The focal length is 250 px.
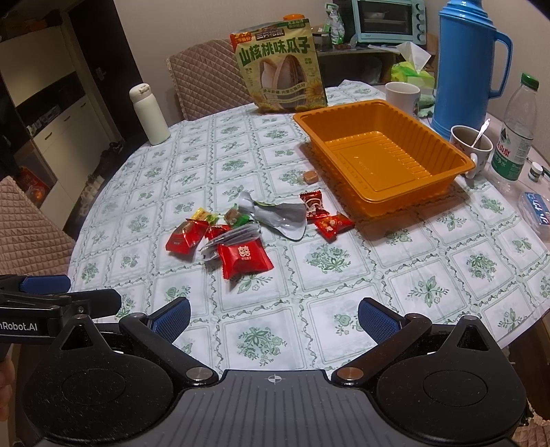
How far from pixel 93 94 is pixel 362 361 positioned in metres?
3.473

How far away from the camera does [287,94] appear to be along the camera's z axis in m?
0.564

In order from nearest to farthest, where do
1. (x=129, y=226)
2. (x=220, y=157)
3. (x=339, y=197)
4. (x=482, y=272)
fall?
1. (x=482, y=272)
2. (x=339, y=197)
3. (x=129, y=226)
4. (x=220, y=157)

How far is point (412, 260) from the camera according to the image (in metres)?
0.289

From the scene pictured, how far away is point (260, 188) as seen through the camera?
426 millimetres

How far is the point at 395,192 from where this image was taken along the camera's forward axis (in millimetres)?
280

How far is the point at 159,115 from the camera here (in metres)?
0.613

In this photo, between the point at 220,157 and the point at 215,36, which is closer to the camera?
the point at 220,157

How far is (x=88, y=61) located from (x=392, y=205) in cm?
349.5

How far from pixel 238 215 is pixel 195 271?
0.336 feet

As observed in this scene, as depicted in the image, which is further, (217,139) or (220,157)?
(217,139)

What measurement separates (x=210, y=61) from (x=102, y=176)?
1906 millimetres

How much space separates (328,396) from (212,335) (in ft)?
0.839

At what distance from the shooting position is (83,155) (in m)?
2.044

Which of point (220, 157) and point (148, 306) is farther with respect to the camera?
point (220, 157)

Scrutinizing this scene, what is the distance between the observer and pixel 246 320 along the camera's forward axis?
28.4cm

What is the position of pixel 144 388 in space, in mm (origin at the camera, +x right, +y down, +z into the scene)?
(-30, 35, 47)

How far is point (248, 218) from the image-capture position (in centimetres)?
37.4

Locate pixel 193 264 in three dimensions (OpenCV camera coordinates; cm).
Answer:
(-11.4, 3.7, 35.1)

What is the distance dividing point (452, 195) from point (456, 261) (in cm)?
13.0

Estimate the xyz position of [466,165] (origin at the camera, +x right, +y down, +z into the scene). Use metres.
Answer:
(0.284, -0.106, 0.289)

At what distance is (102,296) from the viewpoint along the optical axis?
14.4cm

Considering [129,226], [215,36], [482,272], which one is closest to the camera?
[482,272]
